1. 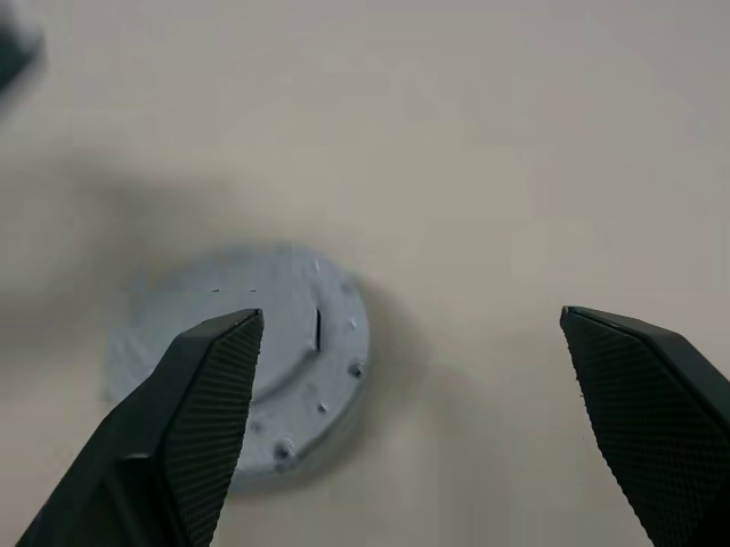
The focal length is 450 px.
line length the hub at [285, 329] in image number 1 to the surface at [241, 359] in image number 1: 2.9 in
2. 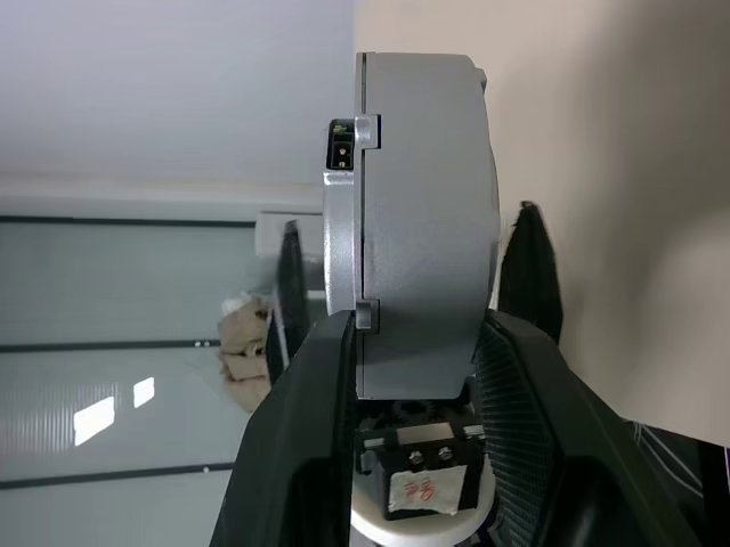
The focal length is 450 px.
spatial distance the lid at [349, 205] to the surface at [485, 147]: 1.2 in
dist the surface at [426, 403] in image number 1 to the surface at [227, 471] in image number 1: 3.8 in
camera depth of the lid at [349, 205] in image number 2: 3.6 in
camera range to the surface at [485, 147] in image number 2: 3.6 in
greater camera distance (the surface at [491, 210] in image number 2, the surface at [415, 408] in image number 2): the surface at [415, 408] in image number 2
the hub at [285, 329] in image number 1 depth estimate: 6.3 in
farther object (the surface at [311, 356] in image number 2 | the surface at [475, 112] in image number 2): the surface at [475, 112] in image number 2
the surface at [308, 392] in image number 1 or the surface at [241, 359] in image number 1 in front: the surface at [241, 359] in image number 1
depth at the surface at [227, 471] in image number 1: 3.0 in
